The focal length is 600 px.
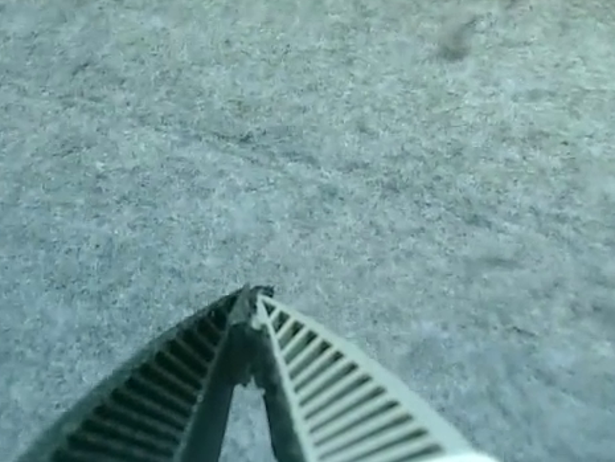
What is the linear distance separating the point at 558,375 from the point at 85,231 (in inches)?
6.81

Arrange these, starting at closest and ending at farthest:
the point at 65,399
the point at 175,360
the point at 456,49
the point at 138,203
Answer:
the point at 175,360
the point at 65,399
the point at 138,203
the point at 456,49

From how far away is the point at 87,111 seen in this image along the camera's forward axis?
0.833ft

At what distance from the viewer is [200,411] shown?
0.319 feet

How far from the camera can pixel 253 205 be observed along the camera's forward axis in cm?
22.6

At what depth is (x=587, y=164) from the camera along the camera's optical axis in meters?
0.222

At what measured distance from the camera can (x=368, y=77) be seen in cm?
24.9

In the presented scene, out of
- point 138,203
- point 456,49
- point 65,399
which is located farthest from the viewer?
point 456,49

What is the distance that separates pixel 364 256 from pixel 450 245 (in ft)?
0.099

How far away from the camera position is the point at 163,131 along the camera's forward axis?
0.806ft

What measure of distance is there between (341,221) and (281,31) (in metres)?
0.101

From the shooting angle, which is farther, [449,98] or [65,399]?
[449,98]

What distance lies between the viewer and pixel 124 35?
10.75 inches

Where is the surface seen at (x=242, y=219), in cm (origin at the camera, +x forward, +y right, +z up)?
(22.4, -2.4, 0.4)

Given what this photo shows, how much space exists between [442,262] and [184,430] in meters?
0.137

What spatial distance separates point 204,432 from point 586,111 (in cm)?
19.8

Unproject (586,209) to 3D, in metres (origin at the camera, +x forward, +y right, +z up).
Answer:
(0.215, 0.098, 0.008)

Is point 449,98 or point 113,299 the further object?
point 449,98

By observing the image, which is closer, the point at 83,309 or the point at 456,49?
the point at 83,309

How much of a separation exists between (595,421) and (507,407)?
0.083 ft

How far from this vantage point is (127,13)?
0.279 m

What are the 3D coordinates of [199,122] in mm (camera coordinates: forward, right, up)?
(247, -45, 45)

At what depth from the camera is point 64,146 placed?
0.809ft
